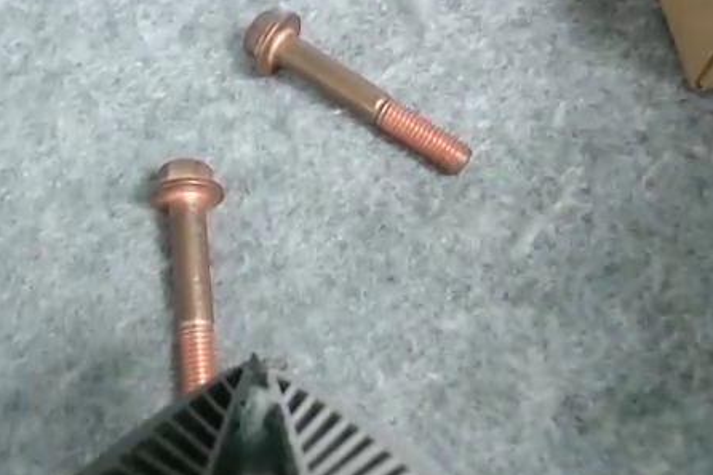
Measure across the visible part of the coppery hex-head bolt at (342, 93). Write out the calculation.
True size ≈ 7.3 cm
Edge pixels: (251, 23), (445, 172)
Apparent size = √((445 - 251)² + (172 - 23)²) = 245 px
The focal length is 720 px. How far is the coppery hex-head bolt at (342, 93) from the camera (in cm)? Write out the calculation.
Depth = focal length · true size / apparent size = 720 · 7.3 / 245 = 21.5 cm
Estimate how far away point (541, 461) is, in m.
0.175
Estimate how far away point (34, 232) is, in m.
0.211
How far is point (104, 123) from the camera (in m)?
0.224
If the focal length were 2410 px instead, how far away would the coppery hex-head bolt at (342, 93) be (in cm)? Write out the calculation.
Depth = focal length · true size / apparent size = 2410 · 7.3 / 245 = 71.8 cm
